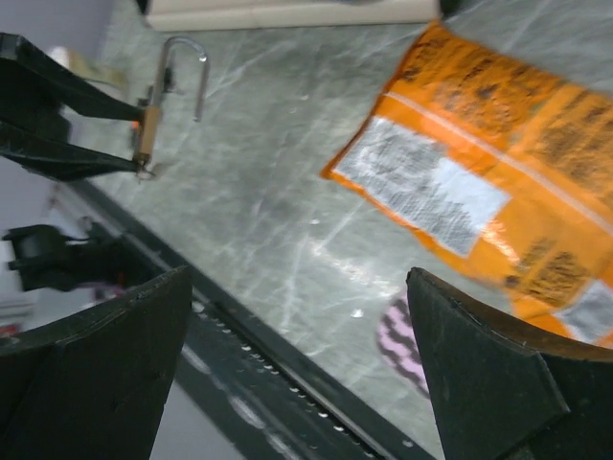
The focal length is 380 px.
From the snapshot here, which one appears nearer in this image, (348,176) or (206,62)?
(348,176)

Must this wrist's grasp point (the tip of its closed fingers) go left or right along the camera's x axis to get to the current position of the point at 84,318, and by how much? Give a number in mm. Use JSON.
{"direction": "left", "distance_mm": 51}

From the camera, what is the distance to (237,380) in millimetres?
456

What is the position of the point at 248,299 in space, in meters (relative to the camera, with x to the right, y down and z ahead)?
(-0.079, 0.087, 0.458)

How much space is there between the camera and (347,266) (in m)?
0.384

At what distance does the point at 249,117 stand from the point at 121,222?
32.0 centimetres

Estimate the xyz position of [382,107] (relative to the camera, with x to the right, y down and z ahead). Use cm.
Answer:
(6.2, -10.7, 33.5)

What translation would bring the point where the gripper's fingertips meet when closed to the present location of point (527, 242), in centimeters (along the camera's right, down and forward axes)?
(15.2, -0.8, 10.7)

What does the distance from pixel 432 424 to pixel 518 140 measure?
246 millimetres

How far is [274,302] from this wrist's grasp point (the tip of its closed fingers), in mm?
296

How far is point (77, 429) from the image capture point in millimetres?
77

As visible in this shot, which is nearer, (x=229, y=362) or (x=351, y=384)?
(x=351, y=384)

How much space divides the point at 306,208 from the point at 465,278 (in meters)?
0.180

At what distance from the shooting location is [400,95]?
12.84 inches

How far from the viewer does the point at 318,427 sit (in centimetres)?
38.8

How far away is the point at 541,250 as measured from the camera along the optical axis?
0.252 meters

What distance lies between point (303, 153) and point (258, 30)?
0.186 m

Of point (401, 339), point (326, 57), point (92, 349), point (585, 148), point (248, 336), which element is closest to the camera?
point (92, 349)

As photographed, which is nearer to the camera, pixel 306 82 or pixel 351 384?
pixel 351 384

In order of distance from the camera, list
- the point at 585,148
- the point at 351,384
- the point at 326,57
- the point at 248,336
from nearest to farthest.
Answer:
the point at 585,148, the point at 351,384, the point at 326,57, the point at 248,336

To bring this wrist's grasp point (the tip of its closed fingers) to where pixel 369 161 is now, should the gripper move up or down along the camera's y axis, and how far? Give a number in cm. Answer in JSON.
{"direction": "up", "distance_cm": 7.7}

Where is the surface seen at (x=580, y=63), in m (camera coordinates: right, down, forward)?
(0.203, -0.124, 0.282)

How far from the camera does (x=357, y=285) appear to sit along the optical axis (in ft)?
1.235

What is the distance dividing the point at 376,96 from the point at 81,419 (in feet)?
1.188

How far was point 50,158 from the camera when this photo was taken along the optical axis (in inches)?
12.08

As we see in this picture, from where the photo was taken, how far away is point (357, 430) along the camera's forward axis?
370mm

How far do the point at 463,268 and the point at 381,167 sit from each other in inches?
4.27
